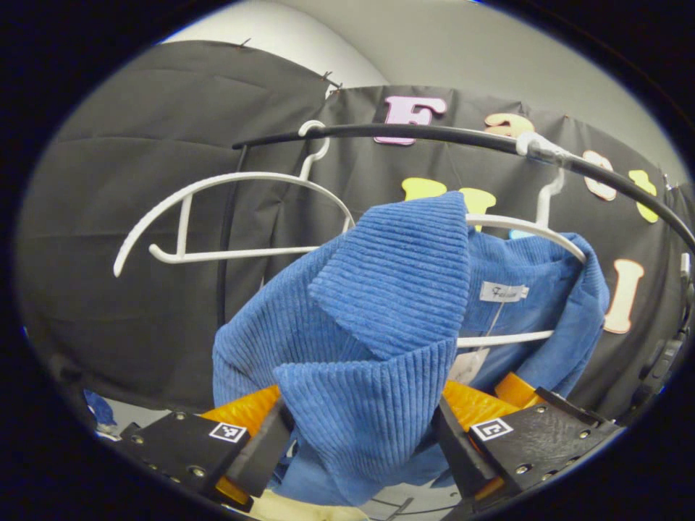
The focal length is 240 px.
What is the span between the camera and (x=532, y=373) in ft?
0.50

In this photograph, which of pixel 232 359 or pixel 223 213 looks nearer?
pixel 232 359

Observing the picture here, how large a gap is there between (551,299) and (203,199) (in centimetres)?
101.7

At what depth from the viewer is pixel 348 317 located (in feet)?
0.32

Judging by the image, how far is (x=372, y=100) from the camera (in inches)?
34.01

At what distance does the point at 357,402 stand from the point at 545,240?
0.22m

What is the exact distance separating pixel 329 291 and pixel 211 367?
45.21 inches

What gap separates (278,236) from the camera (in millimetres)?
1023

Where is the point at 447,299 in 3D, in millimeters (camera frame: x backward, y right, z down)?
(-91, 43, 19)

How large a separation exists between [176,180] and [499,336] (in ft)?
3.32

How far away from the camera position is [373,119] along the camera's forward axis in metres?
0.86

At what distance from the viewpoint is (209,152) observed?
71.4cm

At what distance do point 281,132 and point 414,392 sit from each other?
1183 millimetres

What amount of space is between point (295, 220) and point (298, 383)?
37.23 inches

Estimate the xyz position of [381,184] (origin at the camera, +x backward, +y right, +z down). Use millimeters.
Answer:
(-831, 128, -328)

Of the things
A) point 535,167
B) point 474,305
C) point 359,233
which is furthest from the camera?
point 535,167

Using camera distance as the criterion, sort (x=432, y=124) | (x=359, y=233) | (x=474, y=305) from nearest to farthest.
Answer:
1. (x=359, y=233)
2. (x=474, y=305)
3. (x=432, y=124)

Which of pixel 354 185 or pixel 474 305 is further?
pixel 354 185

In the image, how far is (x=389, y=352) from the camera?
8.7 cm

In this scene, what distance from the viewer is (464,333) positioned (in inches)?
7.05

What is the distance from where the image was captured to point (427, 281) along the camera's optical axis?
0.10 metres

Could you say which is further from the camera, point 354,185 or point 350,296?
point 354,185

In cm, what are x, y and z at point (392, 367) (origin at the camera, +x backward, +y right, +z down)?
(-8.4, 1.8, 4.9)
